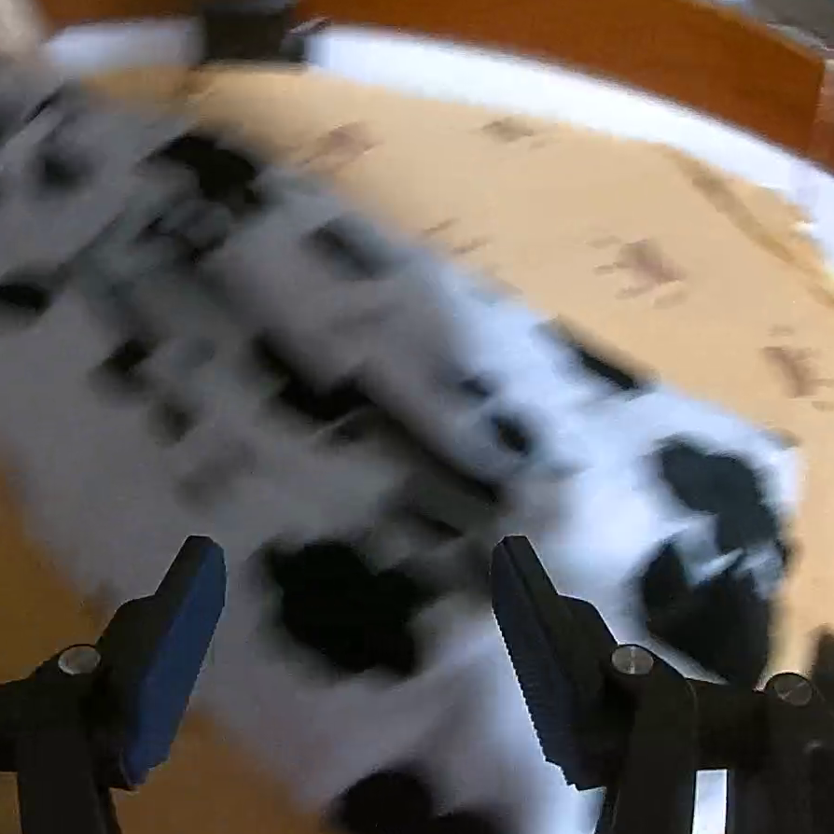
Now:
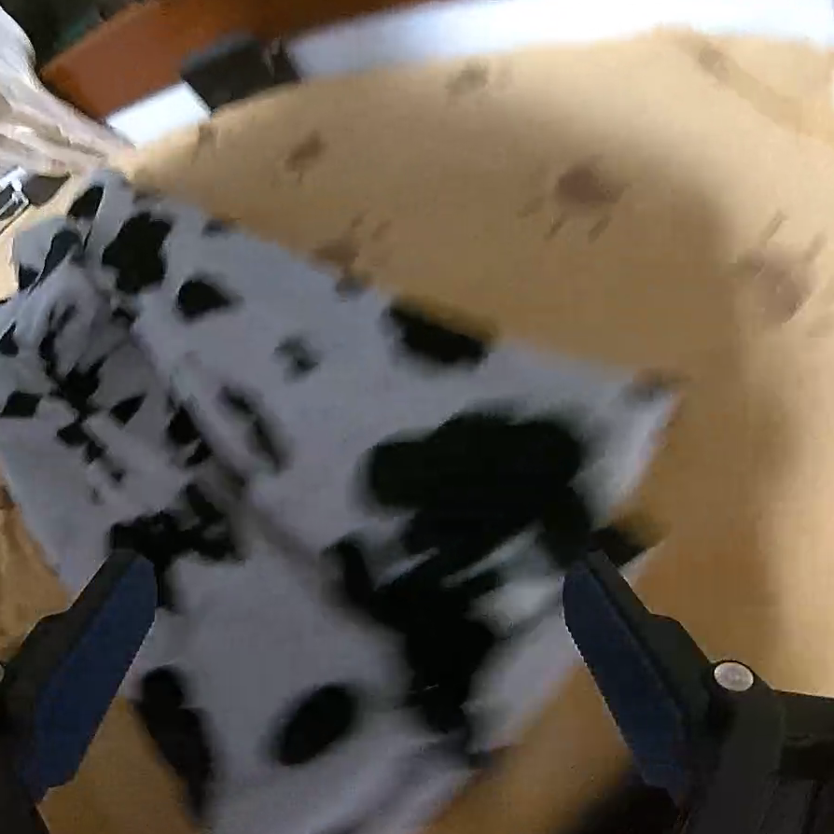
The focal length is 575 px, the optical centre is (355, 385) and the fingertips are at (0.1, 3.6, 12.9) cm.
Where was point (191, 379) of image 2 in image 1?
[375, 346]
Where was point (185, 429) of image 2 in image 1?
[345, 400]
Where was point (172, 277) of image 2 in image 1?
[281, 217]
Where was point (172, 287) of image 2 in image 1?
[288, 236]
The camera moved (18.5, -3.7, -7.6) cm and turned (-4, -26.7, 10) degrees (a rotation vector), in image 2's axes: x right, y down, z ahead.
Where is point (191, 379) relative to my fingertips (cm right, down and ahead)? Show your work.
Match in image 1: (375, 346)
Lens distortion: small
Without the rotation = (375, 346) rotated by (4, 26.7, -10) degrees = (657, 267)
Shift in x = 657 − 191 = 466 px
Pixels from centre = 657 − 355 = 302 px
Depth = (focal length × move right − pixels from centre × move ahead) ÷ shift = (575 × 18.5 − 302 × (-7.6)) ÷ 466 = (10637.5 − (-2295.2)) ÷ 466 = 12932.7 ÷ 466 = 27.8 cm
Right of the camera ≈ -8.1 cm
Down from the camera ≈ -0.3 cm
From the fingertips = (right, down, depth) − fingertips = (-8.1, -0.3, 27.8) − (0.1, 3.6, 12.9) = (-8.2, -3.9, 14.9) cm
Between the fingers? no
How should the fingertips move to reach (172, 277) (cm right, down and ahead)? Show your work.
Match in image 1: (281, 217)
Lens distortion: small
Without the rotation = (281, 217) rotated by (4, 26.7, -10) degrees = (522, 156)
Shift in x = 522 − 172 = 350 px
Pixels from centre = 522 − 355 = 167 px
Depth = (focal length × move right − pixels from centre × move ahead) ÷ shift = (575 × 18.5 − 167 × (-7.6)) ÷ 350 = (10637.5 − (-1269.2)) ÷ 350 = 11906.7 ÷ 350 = 34.0 cm
Right of the camera ≈ -11.4 cm
Down from the camera ≈ -6.7 cm
From the fingertips = (right, down, depth) − fingertips = (-11.4, -6.7, 34.0) − (0.1, 3.6, 12.9) = (-11.5, -10.3, 21.1) cm
Between the fingers? no
